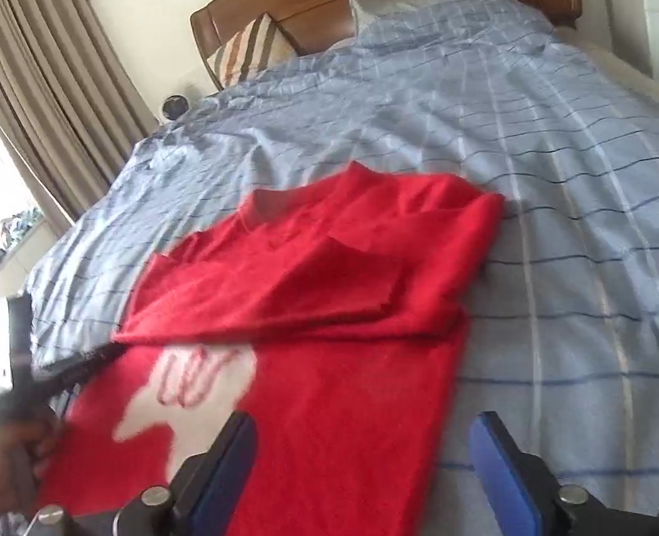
The spot at pixel (639, 63) vs the spot at pixel (90, 110), which is nearer the lens?
=> spot at pixel (639, 63)
The spot at pixel (501, 494) vs the spot at pixel (311, 514), which is nearer the lens?
=> spot at pixel (501, 494)
The spot at pixel (484, 154) vs the spot at pixel (54, 222), which is nearer the lens?
=> spot at pixel (484, 154)
Next, the distance between the spot at pixel (54, 222) and the spot at pixel (395, 346). (Unit: m) Digits only.
=> 2.211
please estimate depth for the spot at pixel (395, 346)
(Unit: m) Digits only.
=> 0.216
Roughly how far is the spot at pixel (484, 154) from the spot at pixel (90, 110) in the actual scene in m? Digits only.
=> 2.404
